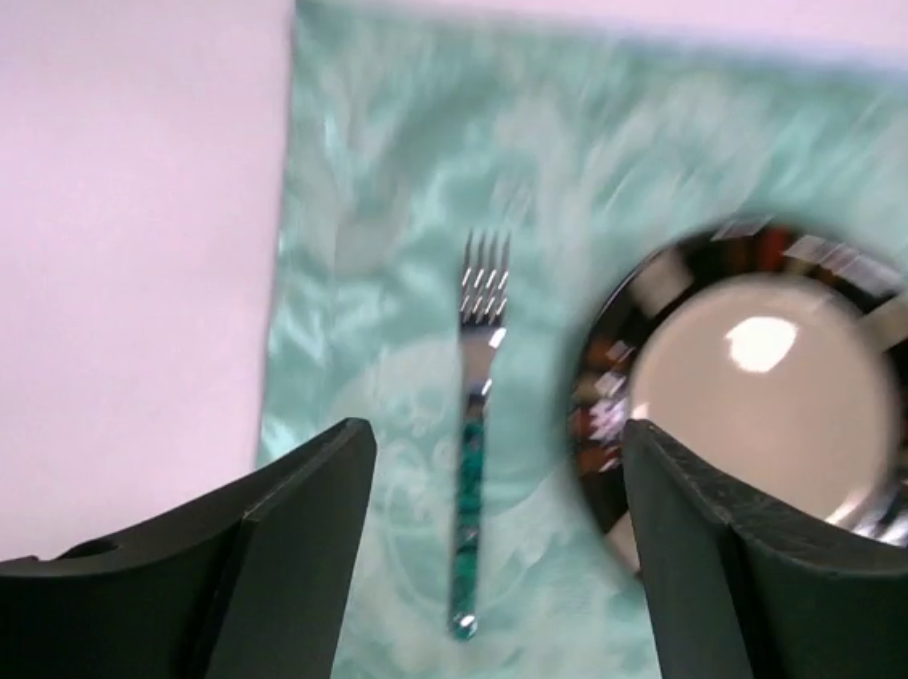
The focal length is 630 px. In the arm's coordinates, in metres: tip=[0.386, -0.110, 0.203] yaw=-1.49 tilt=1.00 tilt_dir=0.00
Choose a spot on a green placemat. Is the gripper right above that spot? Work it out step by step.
Green placemat: at (595, 145)
Spot straight below the gripper: (467, 431)
Gap right in the image ≈ 0.071 m
Gap up in the image ≈ 0.160 m
Image right, in the arm's axes = (cos(yaw), sin(yaw)) = (cos(-1.49), sin(-1.49)) = (0.081, -0.997)
Image up, in the arm's axes = (-sin(yaw), cos(yaw)) = (0.997, 0.081)
Move = gap right × image right + gap up × image up = 0.071 × (0.081, -0.997) + 0.160 × (0.997, 0.081) = (0.165, -0.058) m
Goal = tip + move = (0.386, -0.110) + (0.165, -0.058) = (0.551, -0.168) m
Distance to move = √(0.165² + (-0.058)²) = 0.175 m
Lined up (within 0.02 m)? 0.175 ≥ 0.02, so no
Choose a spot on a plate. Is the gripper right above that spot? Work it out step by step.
Plate: at (773, 344)
Spot straight below the gripper: (467, 431)
Gap right in the image ≈ 0.173 m
Gap up in the image ≈ 0.047 m
Image right, in the arm's axes = (cos(yaw), sin(yaw)) = (cos(-1.49), sin(-1.49)) = (0.081, -0.997)
Image up, in the arm's axes = (-sin(yaw), cos(yaw)) = (0.997, 0.081)
Move = gap right × image right + gap up × image up = 0.173 × (0.081, -0.997) + 0.047 × (0.997, 0.081) = (0.061, -0.169) m
Goal = tip + move = (0.386, -0.110) + (0.061, -0.169) = (0.447, -0.279) m
Distance to move = √(0.061² + (-0.169)²) = 0.180 m
Lined up (within 0.02 m)? 0.180 ≥ 0.02, so no
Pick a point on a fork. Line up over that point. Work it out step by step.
Fork: at (484, 276)
Spot straight below the gripper: (467, 431)
Gap right in the image ≈ 0.009 m
Gap up in the image ≈ 0.084 m
Image right, in the arm's axes = (cos(yaw), sin(yaw)) = (cos(-1.49), sin(-1.49)) = (0.081, -0.997)
Image up, in the arm's axes = (-sin(yaw), cos(yaw)) = (0.997, 0.081)
Move = gap right × image right + gap up × image up = 0.009 × (0.081, -0.997) + 0.084 × (0.997, 0.081) = (0.084, -0.002) m
Goal = tip + move = (0.386, -0.110) + (0.084, -0.002) = (0.470, -0.112) m
Distance to move = √(0.084² + (-0.002)²) = 0.084 m
Lined up already (within 0.02 m)? 0.084 ≥ 0.02, so no
